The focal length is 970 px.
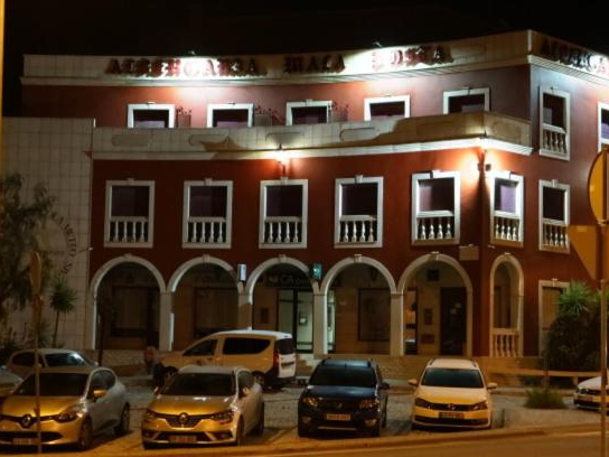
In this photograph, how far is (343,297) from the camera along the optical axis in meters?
35.0

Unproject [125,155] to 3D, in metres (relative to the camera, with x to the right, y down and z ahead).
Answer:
(-6.41, -2.63, 34.91)

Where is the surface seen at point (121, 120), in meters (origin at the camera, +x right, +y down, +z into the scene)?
(-6.99, -4.13, 37.12)

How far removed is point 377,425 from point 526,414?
5477mm

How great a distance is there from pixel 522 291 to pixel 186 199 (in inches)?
481

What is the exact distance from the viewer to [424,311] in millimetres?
33538

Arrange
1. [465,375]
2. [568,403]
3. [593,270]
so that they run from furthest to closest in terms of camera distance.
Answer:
[568,403] → [465,375] → [593,270]

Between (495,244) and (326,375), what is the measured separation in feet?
38.8

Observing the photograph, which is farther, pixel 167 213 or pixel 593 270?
pixel 167 213

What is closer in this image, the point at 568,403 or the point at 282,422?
the point at 282,422

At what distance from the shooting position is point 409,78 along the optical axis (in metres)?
34.5

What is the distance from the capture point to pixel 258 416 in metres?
19.6

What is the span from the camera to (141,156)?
34.9m

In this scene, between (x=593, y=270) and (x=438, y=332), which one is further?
(x=438, y=332)

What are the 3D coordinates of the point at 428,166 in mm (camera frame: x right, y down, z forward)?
(4087, -2053, 31790)

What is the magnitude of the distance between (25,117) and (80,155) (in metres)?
2.99

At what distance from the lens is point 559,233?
3289 cm

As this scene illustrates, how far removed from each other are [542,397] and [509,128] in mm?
10217

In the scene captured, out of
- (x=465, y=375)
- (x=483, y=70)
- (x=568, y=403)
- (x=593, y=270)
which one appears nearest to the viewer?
(x=593, y=270)

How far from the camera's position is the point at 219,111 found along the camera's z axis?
121 feet

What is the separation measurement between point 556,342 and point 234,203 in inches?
478

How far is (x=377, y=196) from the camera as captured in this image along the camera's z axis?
3281 centimetres

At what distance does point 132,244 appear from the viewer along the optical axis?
34875 mm
